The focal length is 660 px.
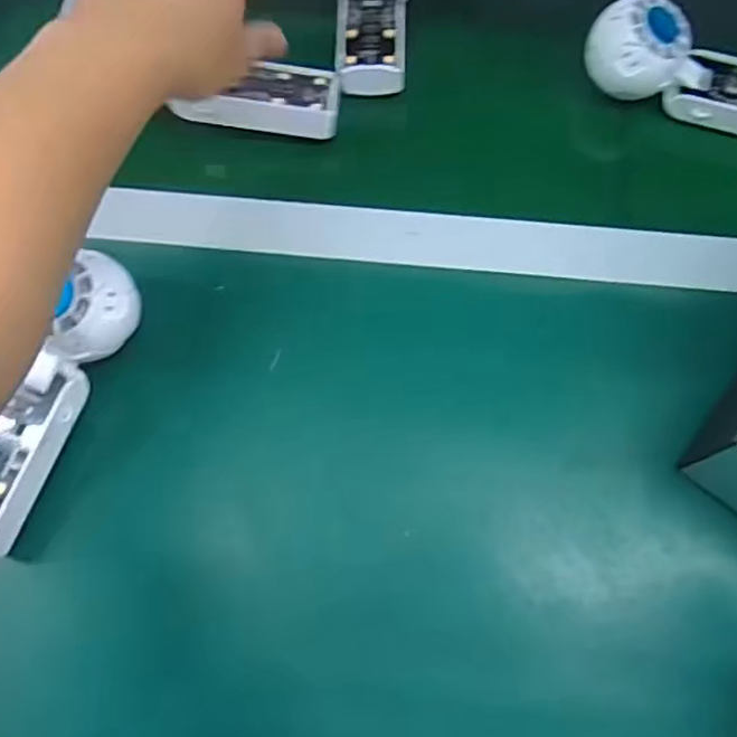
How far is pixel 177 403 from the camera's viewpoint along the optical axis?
0.423 meters

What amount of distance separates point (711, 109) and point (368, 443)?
0.327 m

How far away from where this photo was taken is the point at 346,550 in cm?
43.4

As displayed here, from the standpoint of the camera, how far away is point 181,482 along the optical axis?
42.1cm

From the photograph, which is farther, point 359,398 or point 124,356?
point 359,398

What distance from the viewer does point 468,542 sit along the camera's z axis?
16.78 inches

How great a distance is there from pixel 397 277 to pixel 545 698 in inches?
10.83

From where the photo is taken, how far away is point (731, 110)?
427mm

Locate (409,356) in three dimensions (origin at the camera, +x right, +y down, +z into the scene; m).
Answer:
(0.029, -0.009, 0.447)

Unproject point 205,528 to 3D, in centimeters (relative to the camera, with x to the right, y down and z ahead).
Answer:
(-10.1, 9.9, 42.0)

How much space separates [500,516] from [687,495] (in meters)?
0.113

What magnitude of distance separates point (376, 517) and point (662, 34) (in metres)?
0.366

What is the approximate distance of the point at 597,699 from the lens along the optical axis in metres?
0.374

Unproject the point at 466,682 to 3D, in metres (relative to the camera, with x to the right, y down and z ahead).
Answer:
(0.061, 0.191, 0.402)

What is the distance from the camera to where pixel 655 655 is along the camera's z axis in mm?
366

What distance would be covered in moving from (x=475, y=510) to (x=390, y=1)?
14.44 inches

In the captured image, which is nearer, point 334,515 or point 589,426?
point 589,426

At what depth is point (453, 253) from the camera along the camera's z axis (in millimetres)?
420

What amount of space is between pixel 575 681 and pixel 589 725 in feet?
0.076

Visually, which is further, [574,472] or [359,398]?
[359,398]

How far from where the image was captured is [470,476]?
43.1cm
